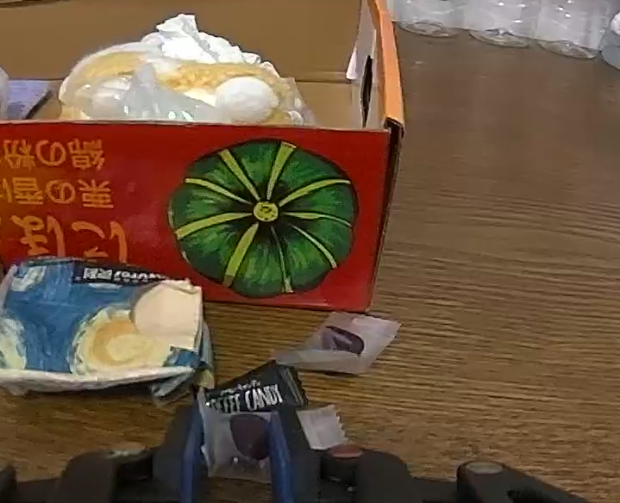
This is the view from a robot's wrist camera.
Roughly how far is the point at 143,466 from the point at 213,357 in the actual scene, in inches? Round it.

roughly 4 inches

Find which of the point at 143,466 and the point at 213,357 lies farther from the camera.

the point at 213,357

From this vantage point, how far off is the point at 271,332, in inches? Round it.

roughly 8 inches

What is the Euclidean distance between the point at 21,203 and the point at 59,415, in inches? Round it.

roughly 3 inches

